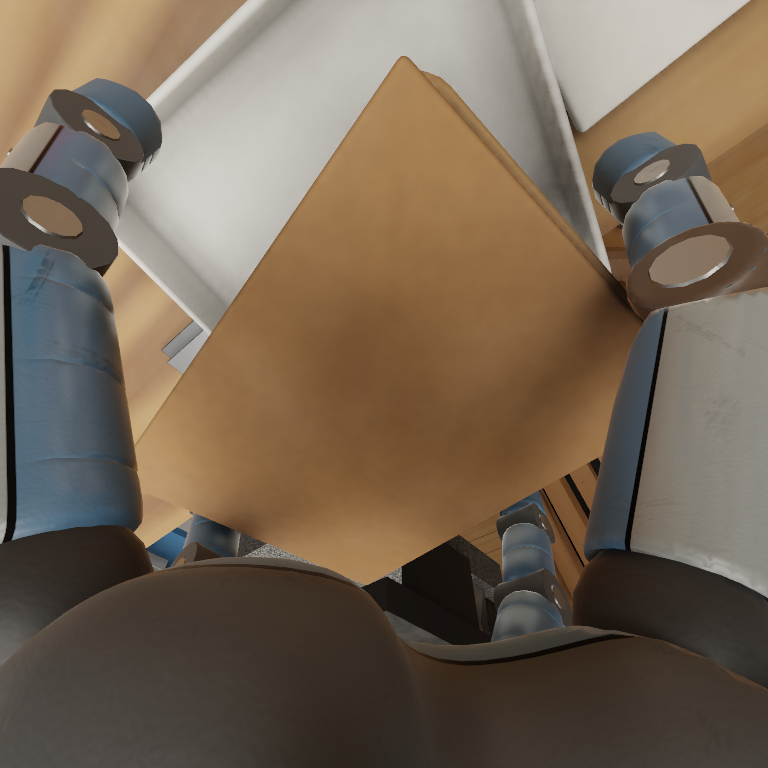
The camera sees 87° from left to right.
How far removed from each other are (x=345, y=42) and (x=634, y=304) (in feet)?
0.565

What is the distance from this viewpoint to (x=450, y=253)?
92 mm

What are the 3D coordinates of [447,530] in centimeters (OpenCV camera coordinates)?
(2.5, 5.8, 16.0)

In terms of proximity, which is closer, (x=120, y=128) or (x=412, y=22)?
(x=120, y=128)

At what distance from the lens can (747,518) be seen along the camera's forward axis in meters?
0.049

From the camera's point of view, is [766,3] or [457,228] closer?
[457,228]

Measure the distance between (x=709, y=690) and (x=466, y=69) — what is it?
0.216 m

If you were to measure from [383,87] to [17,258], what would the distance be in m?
0.067

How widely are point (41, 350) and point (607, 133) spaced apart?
0.235m

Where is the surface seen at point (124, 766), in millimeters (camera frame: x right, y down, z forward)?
(-15, 22, 23)

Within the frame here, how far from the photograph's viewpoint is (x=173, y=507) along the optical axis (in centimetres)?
38.9

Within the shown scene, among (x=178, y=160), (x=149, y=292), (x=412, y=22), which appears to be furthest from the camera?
(x=149, y=292)

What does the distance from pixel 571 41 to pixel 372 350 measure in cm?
16.5

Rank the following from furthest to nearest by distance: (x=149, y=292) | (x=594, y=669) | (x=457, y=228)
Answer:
(x=149, y=292) > (x=457, y=228) > (x=594, y=669)

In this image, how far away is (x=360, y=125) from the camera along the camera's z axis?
7.7cm

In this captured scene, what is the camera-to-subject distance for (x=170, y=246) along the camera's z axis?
22.4 centimetres

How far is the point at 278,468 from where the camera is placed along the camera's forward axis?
139 millimetres

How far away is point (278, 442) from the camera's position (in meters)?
0.131

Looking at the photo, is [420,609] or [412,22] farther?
[420,609]

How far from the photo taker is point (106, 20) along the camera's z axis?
17.2 cm

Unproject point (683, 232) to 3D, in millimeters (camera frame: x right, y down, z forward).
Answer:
(59, -30, 80)

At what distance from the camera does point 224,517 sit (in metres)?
0.158

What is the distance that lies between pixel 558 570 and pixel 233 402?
733mm
